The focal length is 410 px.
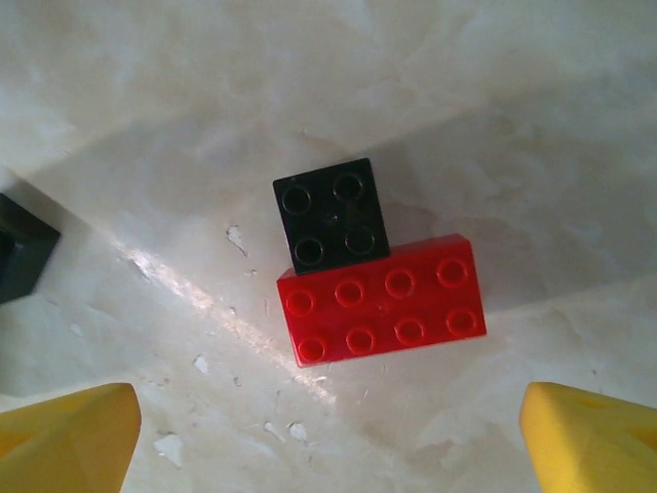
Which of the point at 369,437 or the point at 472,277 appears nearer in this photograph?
the point at 472,277

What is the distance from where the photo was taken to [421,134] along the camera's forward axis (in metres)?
0.138

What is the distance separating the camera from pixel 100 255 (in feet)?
0.524

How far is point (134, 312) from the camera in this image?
0.533 ft

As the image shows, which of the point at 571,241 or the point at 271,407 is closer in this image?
the point at 571,241

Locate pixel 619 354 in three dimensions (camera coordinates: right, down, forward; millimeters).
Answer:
(104, 37, 143)

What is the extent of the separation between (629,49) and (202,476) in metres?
0.224

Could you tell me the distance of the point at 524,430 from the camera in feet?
0.312

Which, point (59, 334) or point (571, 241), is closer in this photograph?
point (571, 241)

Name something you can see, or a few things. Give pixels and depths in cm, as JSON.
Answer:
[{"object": "black brick", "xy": [331, 215], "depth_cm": 12.6}, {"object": "red brick", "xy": [384, 301], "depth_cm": 12.8}]

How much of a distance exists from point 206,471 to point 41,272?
10.8 cm

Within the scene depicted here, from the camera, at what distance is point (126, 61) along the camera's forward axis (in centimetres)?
14.5

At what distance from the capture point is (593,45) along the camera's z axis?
0.418 ft

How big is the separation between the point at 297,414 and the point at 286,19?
14.7 cm

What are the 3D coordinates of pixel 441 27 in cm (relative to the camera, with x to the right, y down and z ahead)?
(3.7, -7.3, 13.2)

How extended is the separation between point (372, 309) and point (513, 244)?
0.185ft

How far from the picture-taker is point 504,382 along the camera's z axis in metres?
0.150

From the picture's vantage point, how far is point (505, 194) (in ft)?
0.455
